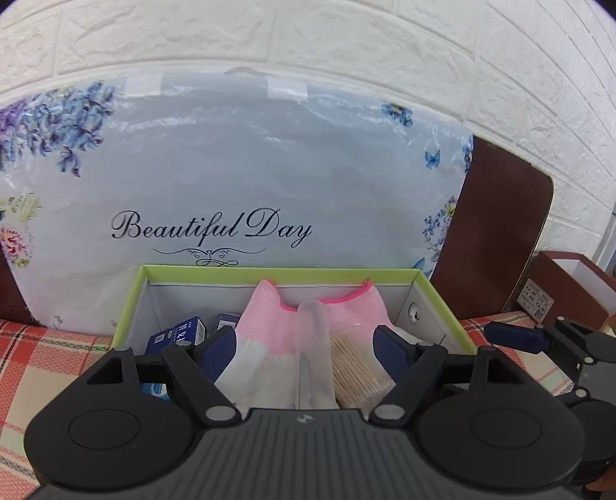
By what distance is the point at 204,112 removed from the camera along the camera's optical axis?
0.576 ft

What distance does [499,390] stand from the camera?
5.9 cm

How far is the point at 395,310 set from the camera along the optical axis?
1.032ft

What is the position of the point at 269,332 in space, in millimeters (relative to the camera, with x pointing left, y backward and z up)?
(29, -235, -61)

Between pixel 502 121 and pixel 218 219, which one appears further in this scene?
pixel 502 121

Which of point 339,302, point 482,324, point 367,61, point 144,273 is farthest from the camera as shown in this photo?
point 482,324

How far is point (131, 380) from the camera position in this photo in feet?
0.227

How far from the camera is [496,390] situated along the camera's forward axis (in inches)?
2.32

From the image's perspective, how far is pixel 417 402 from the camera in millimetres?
63

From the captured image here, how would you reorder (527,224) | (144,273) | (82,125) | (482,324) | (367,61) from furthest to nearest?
(482,324) → (527,224) → (144,273) → (367,61) → (82,125)

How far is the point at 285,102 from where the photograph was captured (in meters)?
0.185

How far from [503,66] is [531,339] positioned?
0.287m

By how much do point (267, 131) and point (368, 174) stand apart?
91 millimetres

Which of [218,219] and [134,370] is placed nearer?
[134,370]

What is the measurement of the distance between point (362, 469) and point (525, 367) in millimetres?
401

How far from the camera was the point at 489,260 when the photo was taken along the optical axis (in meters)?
0.324

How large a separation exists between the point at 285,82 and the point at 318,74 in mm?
35

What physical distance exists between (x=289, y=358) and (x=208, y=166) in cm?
16.4

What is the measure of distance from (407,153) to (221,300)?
216 mm

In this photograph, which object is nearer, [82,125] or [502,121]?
[82,125]

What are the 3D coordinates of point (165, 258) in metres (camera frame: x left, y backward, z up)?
(0.122, -0.231, 0.002)

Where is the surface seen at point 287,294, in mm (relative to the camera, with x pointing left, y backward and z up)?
(16, -271, -33)

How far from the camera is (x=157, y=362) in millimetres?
86
